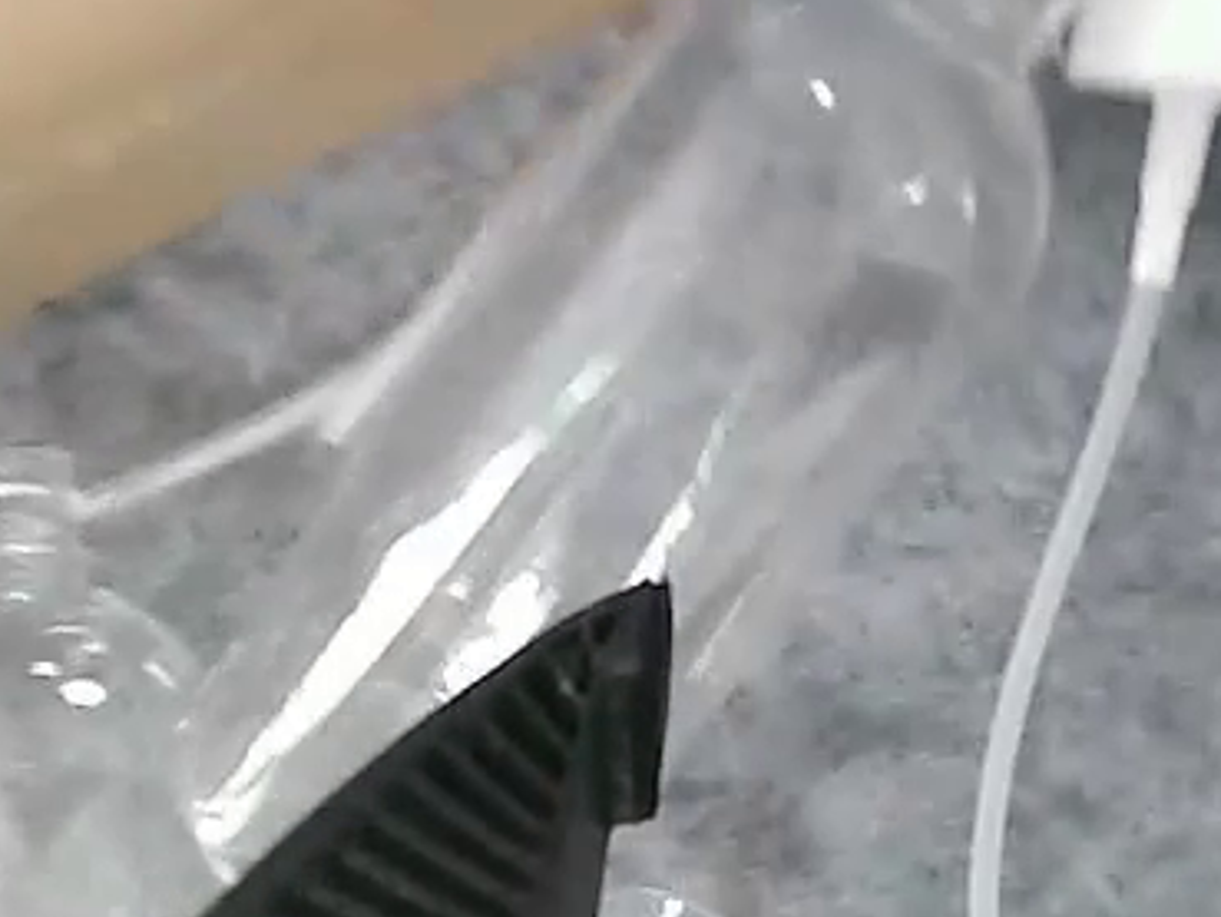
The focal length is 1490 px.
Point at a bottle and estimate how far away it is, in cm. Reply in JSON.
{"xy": [683, 349], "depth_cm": 16.1}
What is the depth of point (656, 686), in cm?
12.3
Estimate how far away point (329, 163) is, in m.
0.16
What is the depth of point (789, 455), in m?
0.16
